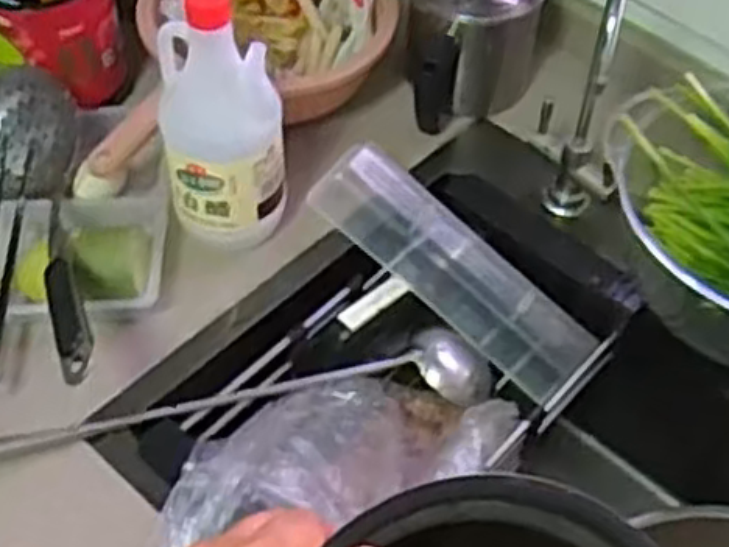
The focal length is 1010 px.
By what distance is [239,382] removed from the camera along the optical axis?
2.500ft

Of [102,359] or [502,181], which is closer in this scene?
[102,359]

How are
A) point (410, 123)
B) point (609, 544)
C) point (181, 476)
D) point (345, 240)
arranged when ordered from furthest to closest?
point (410, 123)
point (345, 240)
point (181, 476)
point (609, 544)

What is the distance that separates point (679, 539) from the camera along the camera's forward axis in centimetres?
94.8

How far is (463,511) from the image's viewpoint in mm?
468

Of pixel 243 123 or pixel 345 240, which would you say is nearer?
pixel 243 123

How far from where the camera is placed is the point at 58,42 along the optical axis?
0.815 m

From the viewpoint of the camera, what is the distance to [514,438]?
2.395 feet

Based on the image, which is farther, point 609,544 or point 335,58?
point 335,58

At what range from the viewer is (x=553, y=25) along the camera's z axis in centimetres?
93.2

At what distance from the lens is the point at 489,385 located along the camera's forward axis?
80.5cm

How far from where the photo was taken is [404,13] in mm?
885

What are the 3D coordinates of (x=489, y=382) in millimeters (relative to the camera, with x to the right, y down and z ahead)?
(100, 87, 807)

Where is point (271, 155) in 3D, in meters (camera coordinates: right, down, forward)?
(-0.068, -0.087, 0.749)

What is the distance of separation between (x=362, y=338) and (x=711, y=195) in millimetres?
302

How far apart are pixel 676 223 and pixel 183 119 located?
38.8 centimetres

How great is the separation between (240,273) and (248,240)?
2.9cm

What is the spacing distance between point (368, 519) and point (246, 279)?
37.6cm

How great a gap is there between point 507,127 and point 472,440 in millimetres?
329

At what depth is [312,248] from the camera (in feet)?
2.673

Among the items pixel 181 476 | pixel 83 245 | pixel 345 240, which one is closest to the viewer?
pixel 181 476

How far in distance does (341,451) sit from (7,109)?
0.399m

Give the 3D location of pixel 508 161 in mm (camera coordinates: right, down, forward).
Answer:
(135, -105, 942)
